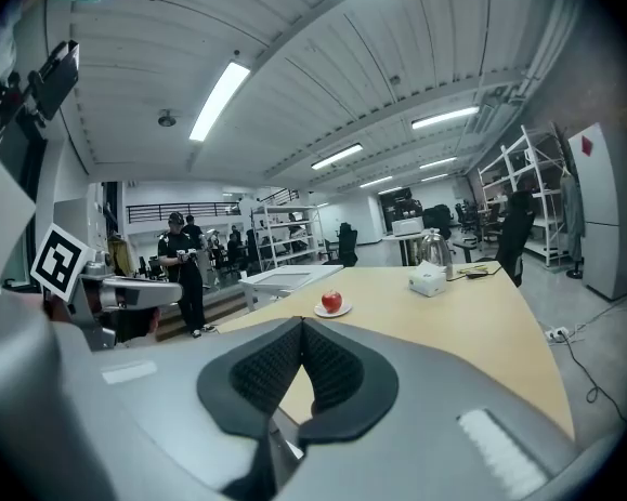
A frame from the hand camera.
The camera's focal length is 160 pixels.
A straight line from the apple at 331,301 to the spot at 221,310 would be 2.53 meters long.
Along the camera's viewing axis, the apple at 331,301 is 0.60 meters out.
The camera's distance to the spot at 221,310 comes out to 2.41 meters.
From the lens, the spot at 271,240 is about 3.36 meters away.
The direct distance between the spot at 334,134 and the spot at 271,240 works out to 2.44 meters.
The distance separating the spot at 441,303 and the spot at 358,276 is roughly 0.55 meters.
